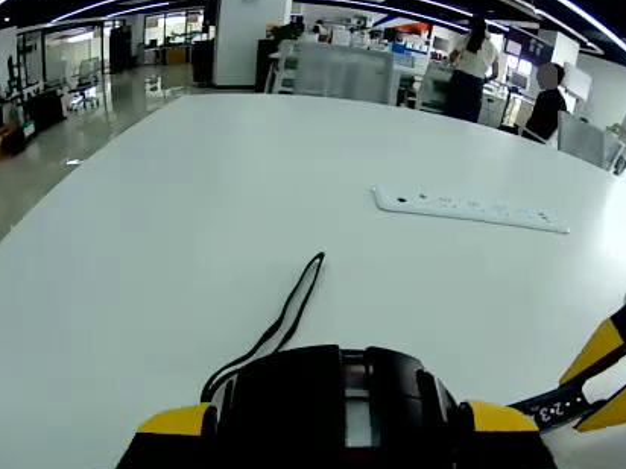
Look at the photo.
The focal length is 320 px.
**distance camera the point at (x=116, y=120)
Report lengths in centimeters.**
305.9

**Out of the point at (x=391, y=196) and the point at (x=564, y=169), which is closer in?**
point at (x=391, y=196)

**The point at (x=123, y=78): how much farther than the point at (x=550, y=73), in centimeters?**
248.1

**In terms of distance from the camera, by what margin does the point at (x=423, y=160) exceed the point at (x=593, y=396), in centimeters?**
33.9

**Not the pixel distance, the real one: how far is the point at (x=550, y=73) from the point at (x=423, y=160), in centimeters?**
286.8

